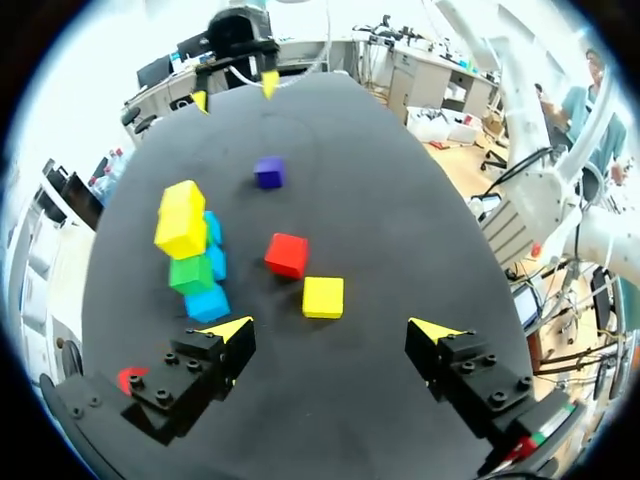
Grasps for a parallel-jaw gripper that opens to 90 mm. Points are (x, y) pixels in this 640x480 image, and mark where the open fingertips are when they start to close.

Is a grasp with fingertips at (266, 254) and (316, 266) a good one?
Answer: Yes

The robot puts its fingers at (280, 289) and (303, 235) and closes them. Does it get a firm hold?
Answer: Yes

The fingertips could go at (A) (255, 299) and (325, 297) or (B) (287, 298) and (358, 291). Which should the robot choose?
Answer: B

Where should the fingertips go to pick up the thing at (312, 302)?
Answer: [[294, 300], [351, 302]]

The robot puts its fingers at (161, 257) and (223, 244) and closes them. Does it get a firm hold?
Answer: Yes

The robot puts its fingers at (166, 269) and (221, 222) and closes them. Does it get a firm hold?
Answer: Yes

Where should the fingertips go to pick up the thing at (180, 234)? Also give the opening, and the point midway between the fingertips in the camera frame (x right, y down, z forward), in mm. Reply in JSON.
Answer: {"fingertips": [[160, 253], [227, 227]], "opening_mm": 76, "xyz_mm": [-122, -3, 155]}

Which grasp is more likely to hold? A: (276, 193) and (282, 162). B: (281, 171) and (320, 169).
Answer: A

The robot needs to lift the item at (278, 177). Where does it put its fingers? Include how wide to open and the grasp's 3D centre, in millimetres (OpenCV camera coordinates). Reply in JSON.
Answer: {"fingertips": [[253, 178], [292, 175]], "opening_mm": 54, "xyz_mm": [-76, -89, 263]}

